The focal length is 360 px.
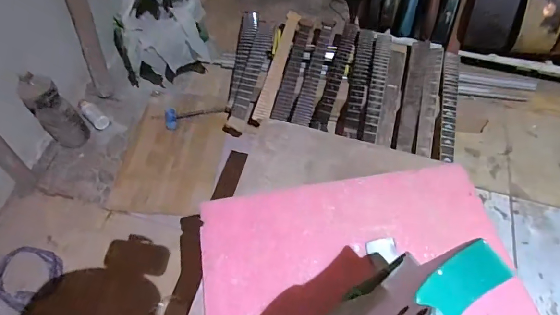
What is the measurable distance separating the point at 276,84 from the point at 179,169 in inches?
17.46

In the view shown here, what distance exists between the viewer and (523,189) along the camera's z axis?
3.767 ft

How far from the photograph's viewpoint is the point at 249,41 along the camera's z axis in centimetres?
140.8

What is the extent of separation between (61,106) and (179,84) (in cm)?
40.0

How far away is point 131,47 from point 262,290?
908 millimetres

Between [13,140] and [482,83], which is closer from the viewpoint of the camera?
[13,140]

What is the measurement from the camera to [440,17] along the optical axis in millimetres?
1295

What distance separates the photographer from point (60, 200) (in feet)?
3.745

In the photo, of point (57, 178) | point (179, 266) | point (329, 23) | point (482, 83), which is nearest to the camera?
point (179, 266)

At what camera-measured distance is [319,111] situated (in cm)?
124.2

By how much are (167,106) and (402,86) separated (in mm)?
830

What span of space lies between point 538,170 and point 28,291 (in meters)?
1.591

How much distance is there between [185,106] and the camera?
1283 mm

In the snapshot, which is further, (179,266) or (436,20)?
(436,20)

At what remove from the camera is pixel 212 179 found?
1.178 metres

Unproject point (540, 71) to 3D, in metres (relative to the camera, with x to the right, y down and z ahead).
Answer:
(0.986, -0.327, 1.341)

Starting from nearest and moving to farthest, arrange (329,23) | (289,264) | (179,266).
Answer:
1. (289,264)
2. (179,266)
3. (329,23)

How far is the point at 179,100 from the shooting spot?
1.302 metres

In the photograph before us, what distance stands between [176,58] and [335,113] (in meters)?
0.580

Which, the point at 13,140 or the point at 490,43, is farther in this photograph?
the point at 490,43

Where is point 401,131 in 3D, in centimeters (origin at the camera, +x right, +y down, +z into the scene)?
(40.1, -8.7, 117.9)

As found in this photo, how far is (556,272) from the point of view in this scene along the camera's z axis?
101.4cm

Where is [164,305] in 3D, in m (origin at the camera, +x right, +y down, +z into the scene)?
(-0.305, 0.393, 0.979)
